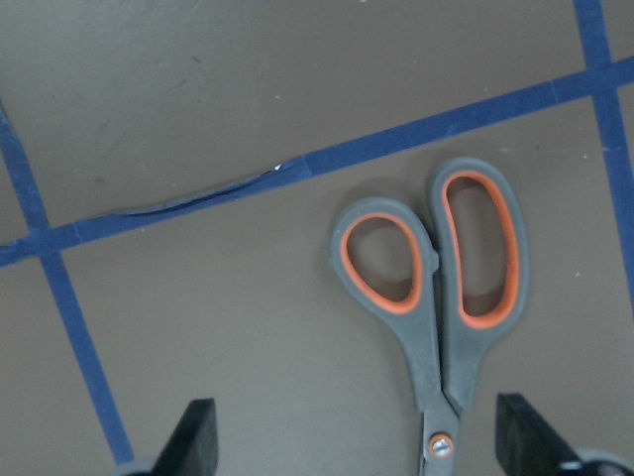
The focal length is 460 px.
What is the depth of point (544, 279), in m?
0.193
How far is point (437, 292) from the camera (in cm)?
19.6
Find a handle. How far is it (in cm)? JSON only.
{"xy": [470, 334], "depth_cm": 19.4}
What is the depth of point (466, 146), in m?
0.186
